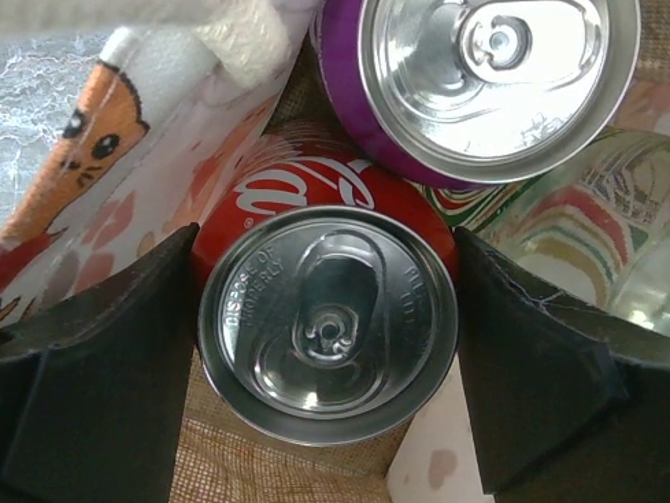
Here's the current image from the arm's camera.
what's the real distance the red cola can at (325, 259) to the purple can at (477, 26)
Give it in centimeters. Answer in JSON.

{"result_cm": 5.3}

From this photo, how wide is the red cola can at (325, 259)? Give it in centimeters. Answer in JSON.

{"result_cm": 6.1}

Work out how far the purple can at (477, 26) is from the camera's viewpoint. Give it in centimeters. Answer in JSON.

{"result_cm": 9.8}

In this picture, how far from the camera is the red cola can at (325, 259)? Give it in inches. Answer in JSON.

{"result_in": 4.2}

